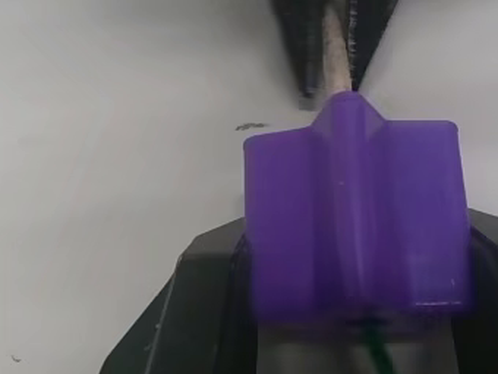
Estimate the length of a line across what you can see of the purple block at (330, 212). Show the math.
Real size ~ 3.1 cm
Edge pixels: (247, 214), (466, 209)
Apparent size = sqrt((466 - 247)**2 + (214 - 209)**2) = 219 px
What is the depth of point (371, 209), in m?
0.076
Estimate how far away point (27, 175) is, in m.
0.111
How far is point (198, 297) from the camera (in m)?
0.070
